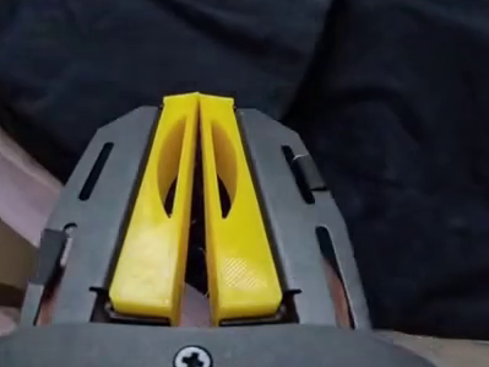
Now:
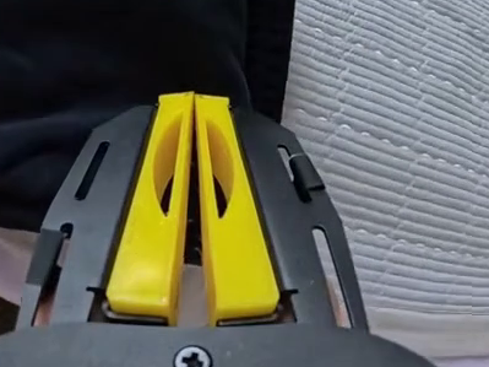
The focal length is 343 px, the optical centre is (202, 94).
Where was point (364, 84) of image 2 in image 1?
out of view
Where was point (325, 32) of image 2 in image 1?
hidden
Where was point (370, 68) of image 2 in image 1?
out of view
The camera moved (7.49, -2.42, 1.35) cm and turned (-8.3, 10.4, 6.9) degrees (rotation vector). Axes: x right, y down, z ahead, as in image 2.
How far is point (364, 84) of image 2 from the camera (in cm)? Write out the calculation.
In image 1: out of view, so can't triangulate
Estimated depth ≈ 26.4 cm
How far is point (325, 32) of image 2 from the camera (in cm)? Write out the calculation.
In image 1: hidden, so can't triangulate
Estimated depth ≈ 27.5 cm
